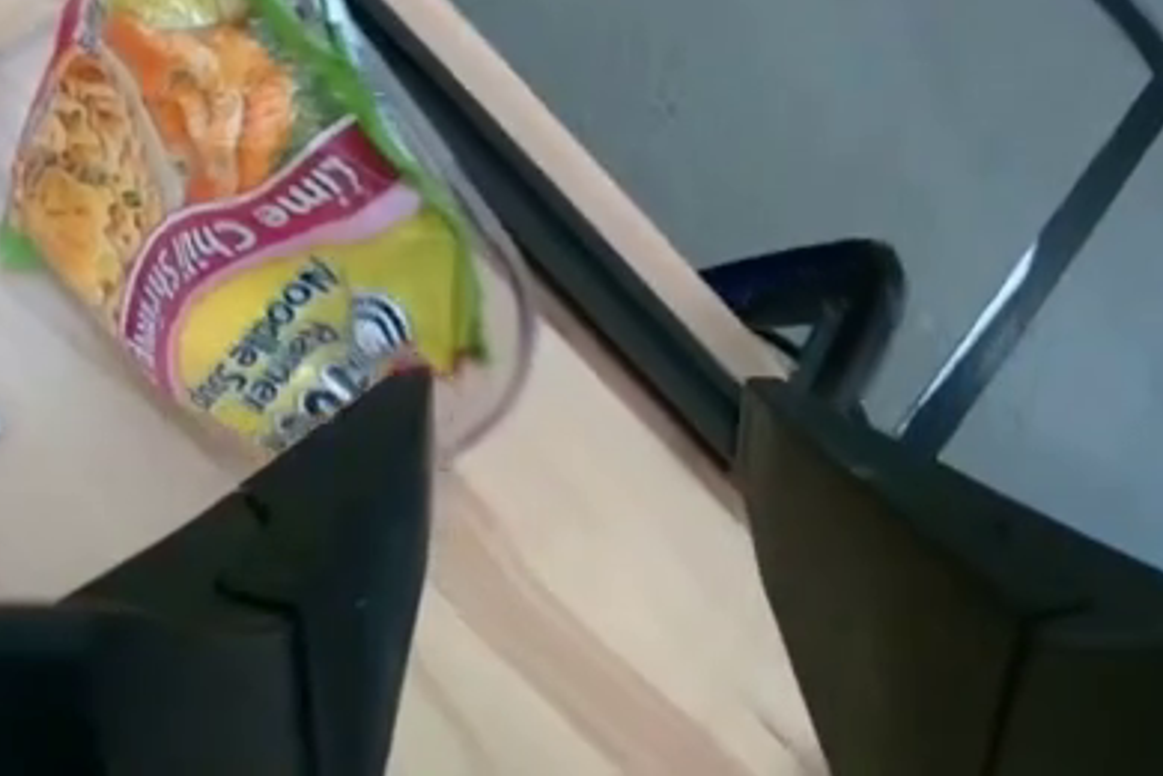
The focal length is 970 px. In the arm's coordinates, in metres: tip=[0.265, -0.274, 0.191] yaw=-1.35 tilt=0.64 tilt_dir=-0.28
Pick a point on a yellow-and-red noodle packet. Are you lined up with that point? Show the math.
Yellow-and-red noodle packet: at (207, 219)
Going straight down, the gripper lands at: (314, 425)
Offset right in the picture: about -0.040 m
Offset up in the picture: about 0.043 m
Picture right, in the arm's axes = (cos(yaw), sin(yaw)) = (cos(-1.35), sin(-1.35)) = (0.219, -0.976)
Picture up, in the arm's axes = (-sin(yaw), cos(yaw)) = (0.976, 0.219)
Move = offset right * picture right + offset up * picture up = -0.040 * (0.219, -0.976) + 0.043 * (0.976, 0.219) = (0.033, 0.048) m
Target = tip + move = (0.265, -0.274) + (0.033, 0.048) = (0.298, -0.226) m
Distance to move = sqrt(0.033^2 + 0.048^2) = 0.058 m
Lined up (within 0.02 m)? 0.058 >= 0.02, so no
